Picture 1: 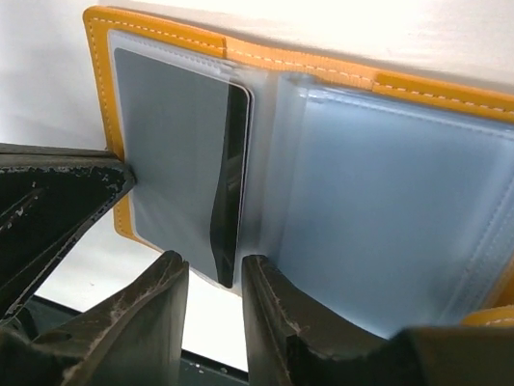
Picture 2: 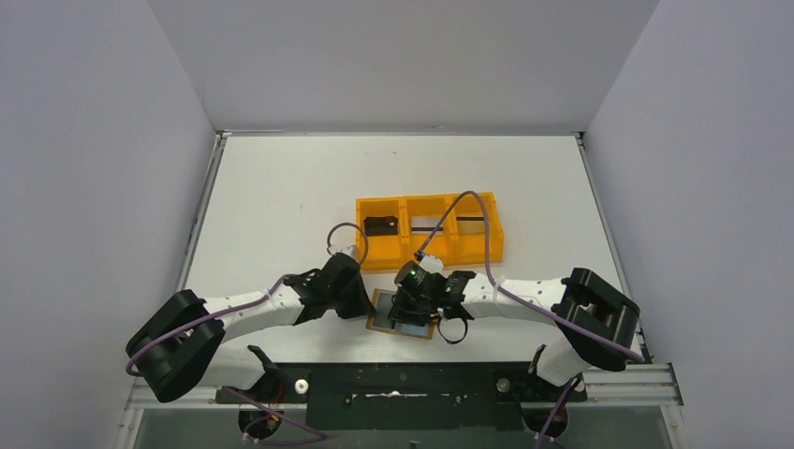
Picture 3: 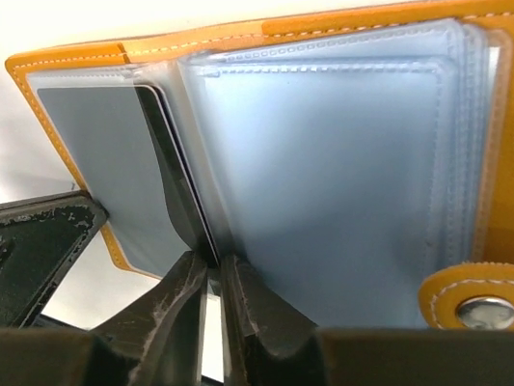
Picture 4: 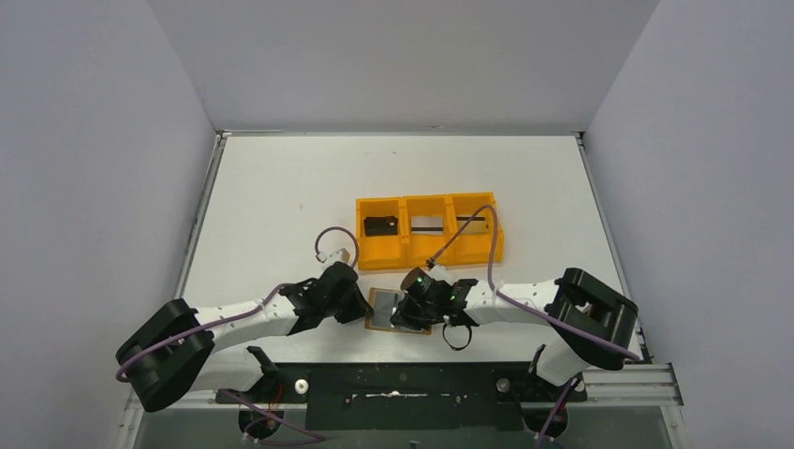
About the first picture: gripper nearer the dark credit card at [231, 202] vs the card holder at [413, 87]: The dark credit card.
